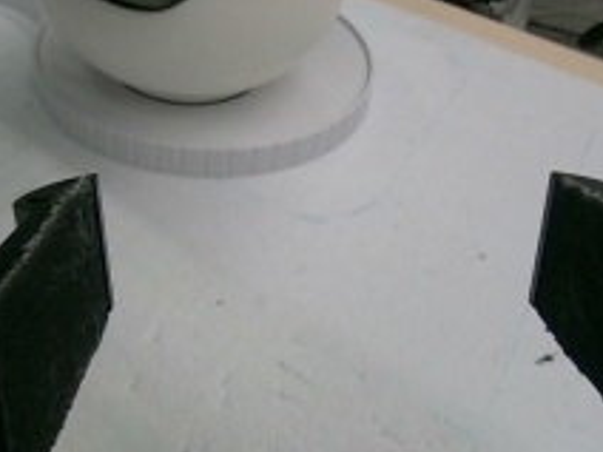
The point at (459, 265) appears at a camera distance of 24.6 cm.
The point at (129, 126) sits 25.9 cm from the camera.
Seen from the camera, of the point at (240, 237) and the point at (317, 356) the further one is the point at (240, 237).
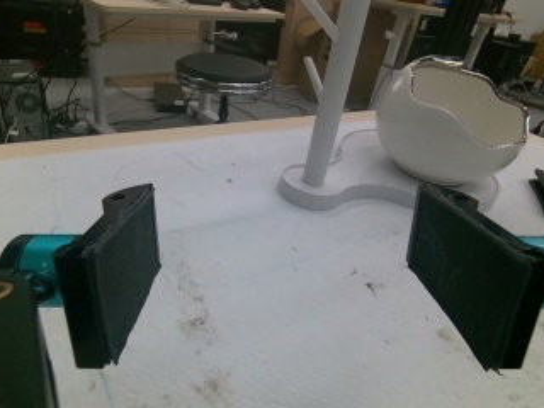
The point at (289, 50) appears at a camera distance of 276.3 cm.
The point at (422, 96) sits 39.1 cm from the camera.
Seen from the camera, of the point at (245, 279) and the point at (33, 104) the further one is the point at (33, 104).
